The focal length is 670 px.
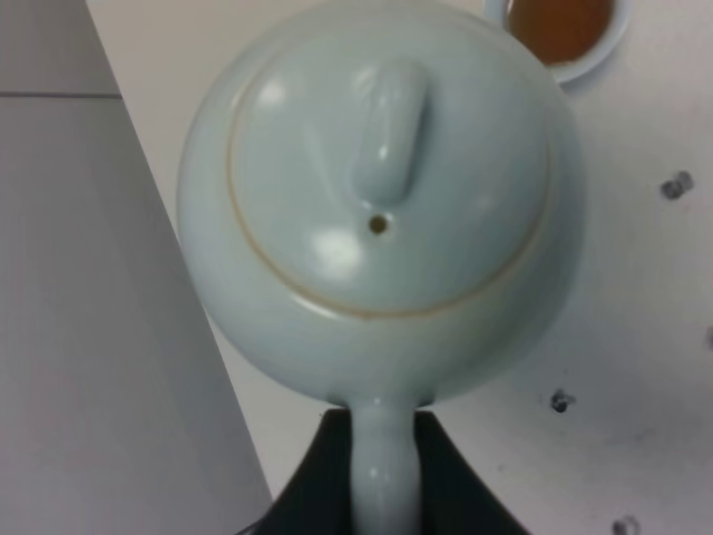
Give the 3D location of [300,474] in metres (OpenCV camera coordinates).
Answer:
(-0.009, 0.029, 0.098)

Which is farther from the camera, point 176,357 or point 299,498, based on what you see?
point 176,357

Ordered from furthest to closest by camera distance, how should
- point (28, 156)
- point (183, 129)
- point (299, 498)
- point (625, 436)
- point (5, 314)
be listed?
point (28, 156) > point (5, 314) > point (183, 129) > point (625, 436) > point (299, 498)

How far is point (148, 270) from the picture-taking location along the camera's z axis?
0.561 m

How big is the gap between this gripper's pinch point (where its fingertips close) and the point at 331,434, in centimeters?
1.6

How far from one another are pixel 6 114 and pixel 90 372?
209mm

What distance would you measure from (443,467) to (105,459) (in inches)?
17.29

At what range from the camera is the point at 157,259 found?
57.1 centimetres

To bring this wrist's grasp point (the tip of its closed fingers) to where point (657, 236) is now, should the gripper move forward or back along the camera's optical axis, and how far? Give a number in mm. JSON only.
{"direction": "forward", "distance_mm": 165}

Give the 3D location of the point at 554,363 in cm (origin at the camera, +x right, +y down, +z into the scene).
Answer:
(9.0, 4.3, 32.0)

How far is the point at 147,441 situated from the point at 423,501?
45.9 cm

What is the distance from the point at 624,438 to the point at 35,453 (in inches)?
14.45

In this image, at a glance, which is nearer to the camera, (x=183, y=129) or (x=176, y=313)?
(x=183, y=129)

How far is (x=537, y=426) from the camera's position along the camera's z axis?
0.329 meters

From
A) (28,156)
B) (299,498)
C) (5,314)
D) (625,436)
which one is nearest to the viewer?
(299,498)

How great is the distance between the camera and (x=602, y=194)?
298mm

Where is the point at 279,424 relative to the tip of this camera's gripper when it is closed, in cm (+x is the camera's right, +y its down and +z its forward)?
(-5.4, 6.2, 28.9)

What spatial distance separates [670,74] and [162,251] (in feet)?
1.395

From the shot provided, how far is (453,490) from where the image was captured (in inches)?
3.69

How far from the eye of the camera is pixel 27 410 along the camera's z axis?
1.492 ft

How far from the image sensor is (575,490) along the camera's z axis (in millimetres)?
325

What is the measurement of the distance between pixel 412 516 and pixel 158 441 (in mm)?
461

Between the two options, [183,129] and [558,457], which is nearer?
[558,457]

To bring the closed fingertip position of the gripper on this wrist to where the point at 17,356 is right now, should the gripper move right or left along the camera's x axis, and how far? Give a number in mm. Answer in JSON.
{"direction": "left", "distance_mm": 236}

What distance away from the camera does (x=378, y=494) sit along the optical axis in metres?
0.095

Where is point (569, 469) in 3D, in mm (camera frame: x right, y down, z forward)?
(99, 94, 324)

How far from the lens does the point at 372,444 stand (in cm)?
9.8
